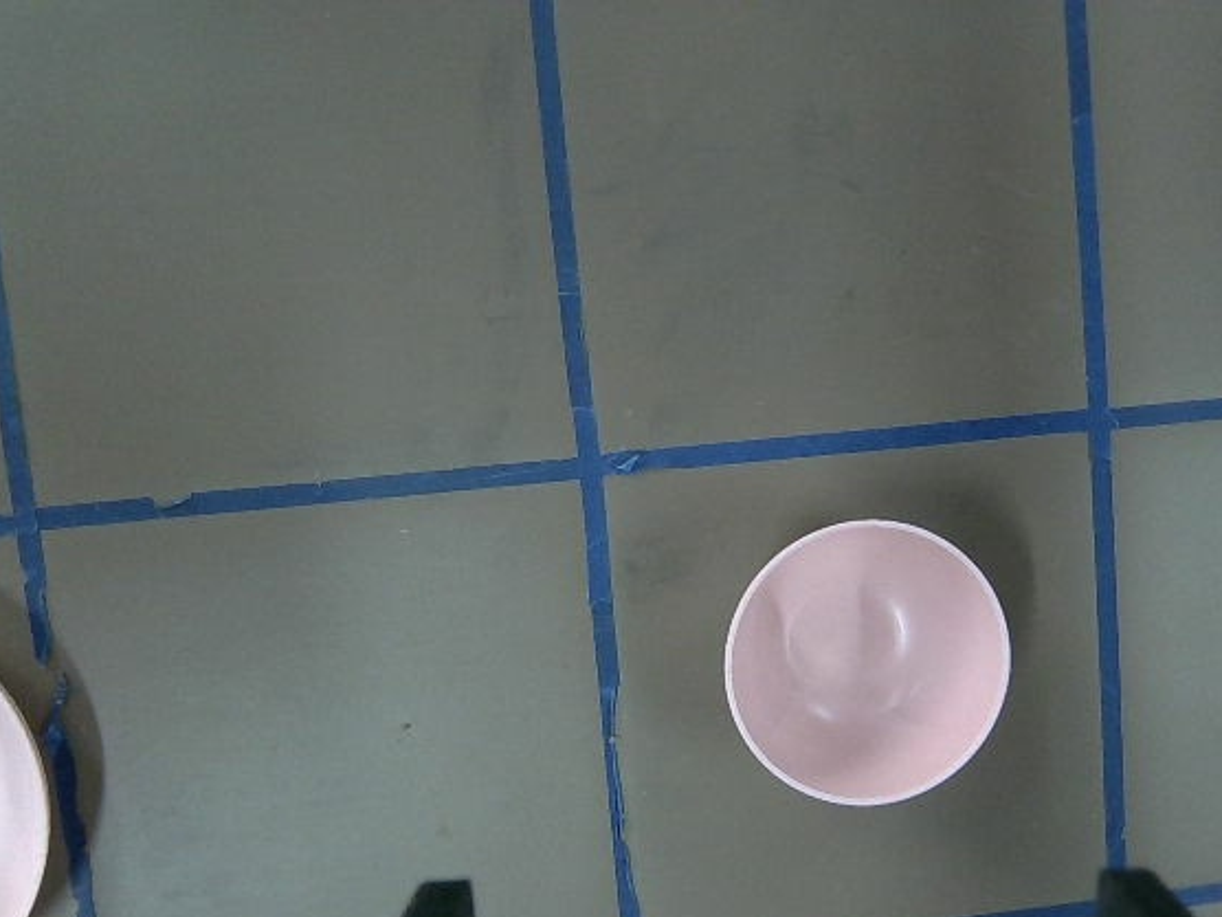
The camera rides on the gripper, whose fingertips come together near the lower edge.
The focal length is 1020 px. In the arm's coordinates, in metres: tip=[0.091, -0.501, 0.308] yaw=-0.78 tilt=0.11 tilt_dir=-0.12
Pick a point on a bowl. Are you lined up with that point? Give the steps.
Bowl: at (867, 658)
Where the gripper would land: (677, 635)
Gap right in the image ~ 0.086 m
Gap up in the image ~ -0.013 m
Image right, in the arm's axes = (cos(yaw), sin(yaw)) = (cos(-0.78), sin(-0.78)) = (0.711, -0.703)
Image up, in the arm's axes = (-sin(yaw), cos(yaw)) = (0.703, 0.711)
Move = gap right * image right + gap up * image up = 0.086 * (0.711, -0.703) + (-0.013) * (0.703, 0.711) = (0.052, -0.070) m
Goal = tip + move = (0.091, -0.501) + (0.052, -0.070) = (0.143, -0.571) m
Distance to move = sqrt(0.052**2 + (-0.070)**2) = 0.087 m
Lined up (within 0.02 m)? 0.087 >= 0.02, so no
